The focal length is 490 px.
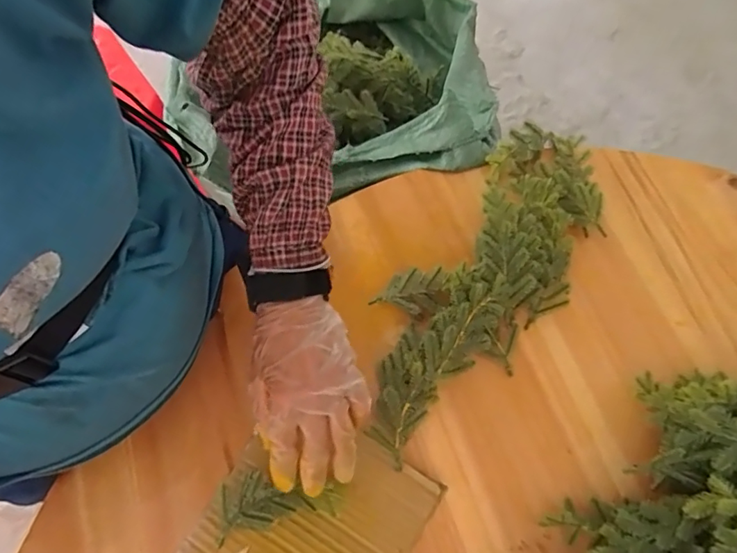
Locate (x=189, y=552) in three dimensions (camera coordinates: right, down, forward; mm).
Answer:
(-150, 232, 415)

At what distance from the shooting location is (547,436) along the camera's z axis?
1.565ft

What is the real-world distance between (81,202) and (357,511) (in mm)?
343

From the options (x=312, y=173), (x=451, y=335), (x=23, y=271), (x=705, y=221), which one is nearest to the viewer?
(x=23, y=271)

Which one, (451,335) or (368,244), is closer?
(451,335)

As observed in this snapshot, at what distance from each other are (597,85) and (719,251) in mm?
1259

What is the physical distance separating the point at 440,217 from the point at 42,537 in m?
0.488

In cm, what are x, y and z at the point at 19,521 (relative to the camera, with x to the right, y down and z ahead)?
(-75.0, 52.5, 106.0)

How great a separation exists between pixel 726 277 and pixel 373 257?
400mm

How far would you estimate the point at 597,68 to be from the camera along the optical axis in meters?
1.627

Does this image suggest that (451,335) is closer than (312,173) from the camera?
No

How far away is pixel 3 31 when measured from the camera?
174 millimetres

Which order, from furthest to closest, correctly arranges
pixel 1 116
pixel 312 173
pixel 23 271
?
pixel 312 173 → pixel 23 271 → pixel 1 116

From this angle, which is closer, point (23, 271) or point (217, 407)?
point (23, 271)

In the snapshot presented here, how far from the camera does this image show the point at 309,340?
0.384m

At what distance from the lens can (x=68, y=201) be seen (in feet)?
0.712

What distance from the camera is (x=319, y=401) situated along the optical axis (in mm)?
371

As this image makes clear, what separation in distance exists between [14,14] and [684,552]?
0.519 m

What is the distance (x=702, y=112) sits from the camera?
1490mm

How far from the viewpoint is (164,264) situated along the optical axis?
0.352 m

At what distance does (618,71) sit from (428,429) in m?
1.600

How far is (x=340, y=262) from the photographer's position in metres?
0.540

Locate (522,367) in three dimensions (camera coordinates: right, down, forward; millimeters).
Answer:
(156, 92, 500)
